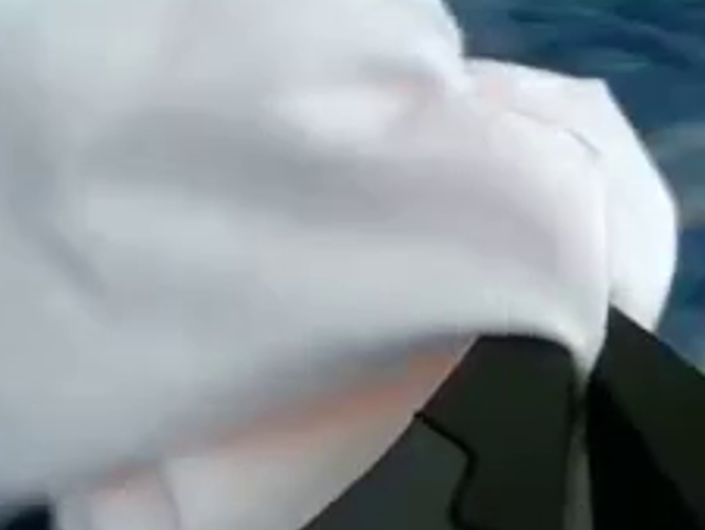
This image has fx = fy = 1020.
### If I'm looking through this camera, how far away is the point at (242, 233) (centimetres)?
about 12.0 cm

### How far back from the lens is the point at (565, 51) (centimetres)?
about 29.2 cm

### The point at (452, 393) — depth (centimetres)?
about 8.1 cm

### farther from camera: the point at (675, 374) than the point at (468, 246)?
no

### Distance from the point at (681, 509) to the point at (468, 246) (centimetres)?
about 4.8 cm

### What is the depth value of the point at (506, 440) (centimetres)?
about 7.2 cm

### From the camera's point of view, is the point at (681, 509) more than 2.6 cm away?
yes

